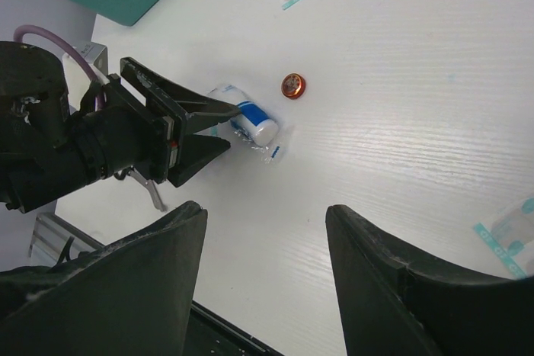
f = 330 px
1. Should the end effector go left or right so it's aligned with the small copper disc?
Right, judging by the image.
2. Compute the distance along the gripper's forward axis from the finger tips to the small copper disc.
Looks like 206 millimeters.
